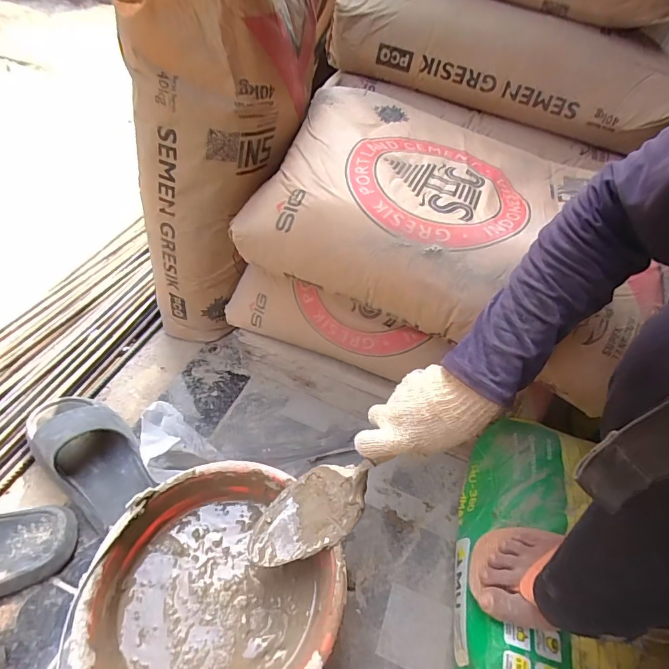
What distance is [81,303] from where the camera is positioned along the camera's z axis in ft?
2.698

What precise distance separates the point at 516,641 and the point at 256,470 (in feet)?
1.088

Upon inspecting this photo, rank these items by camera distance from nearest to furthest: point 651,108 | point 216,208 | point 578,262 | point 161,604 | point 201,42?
point 578,262 < point 161,604 < point 201,42 < point 216,208 < point 651,108

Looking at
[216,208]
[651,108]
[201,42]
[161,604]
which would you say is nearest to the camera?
[161,604]

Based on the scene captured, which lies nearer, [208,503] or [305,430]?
[208,503]

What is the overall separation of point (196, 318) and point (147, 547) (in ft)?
1.337

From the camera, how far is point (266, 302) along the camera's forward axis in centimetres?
66.3

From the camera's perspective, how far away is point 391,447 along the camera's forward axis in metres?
0.422

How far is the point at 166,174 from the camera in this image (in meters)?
0.573

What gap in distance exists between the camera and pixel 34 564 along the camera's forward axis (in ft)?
1.672

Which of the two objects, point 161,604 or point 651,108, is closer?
point 161,604

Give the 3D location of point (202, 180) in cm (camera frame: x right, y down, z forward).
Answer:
(-18.0, -21.0, 56.6)

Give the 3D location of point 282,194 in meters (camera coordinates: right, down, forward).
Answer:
(-0.067, -0.182, 0.539)

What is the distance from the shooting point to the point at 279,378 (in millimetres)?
745

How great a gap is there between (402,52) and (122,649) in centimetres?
89.8

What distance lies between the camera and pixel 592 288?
37.3cm

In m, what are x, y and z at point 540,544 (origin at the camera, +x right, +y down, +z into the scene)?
(0.237, 0.241, 0.478)

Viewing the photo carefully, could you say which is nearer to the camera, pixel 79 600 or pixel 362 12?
pixel 79 600

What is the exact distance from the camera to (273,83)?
1.743 feet

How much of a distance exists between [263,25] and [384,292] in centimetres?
34.1

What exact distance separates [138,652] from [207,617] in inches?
2.59

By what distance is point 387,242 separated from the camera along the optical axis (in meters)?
0.491

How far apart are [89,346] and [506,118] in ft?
2.787
